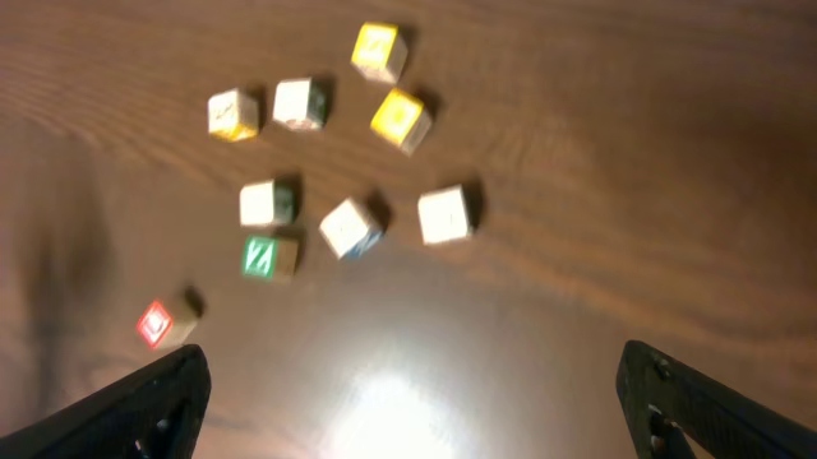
Q1. If a loop walks image rows from top to bottom, which of the red-faced block at pixel (x=169, y=320) or the yellow-faced cube at pixel (x=381, y=50) does it hit last?
A1. the red-faced block

Q2. Suppose I rotate this shot 90° clockwise to make it portrait. Will the yellow-faced cube at pixel (x=381, y=50) sit lower or higher in the frame than the red-faced block at pixel (x=169, y=320)?
A2. lower

Q3. In the camera's image, would moving the red-faced block at pixel (x=169, y=320) straight to the right head it toward the yellow-faced cube at pixel (x=381, y=50)?
A3. yes

